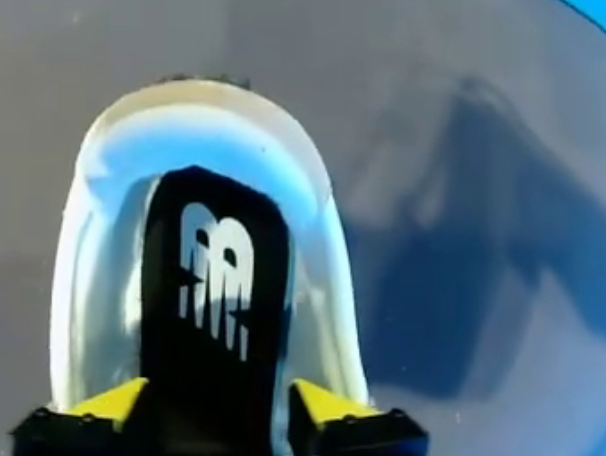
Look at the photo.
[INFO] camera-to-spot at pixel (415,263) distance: 201 mm.
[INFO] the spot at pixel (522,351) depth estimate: 225 mm.
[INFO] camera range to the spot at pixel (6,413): 147 mm.
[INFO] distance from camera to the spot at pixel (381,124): 194 mm.
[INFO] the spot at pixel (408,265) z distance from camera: 200 mm.
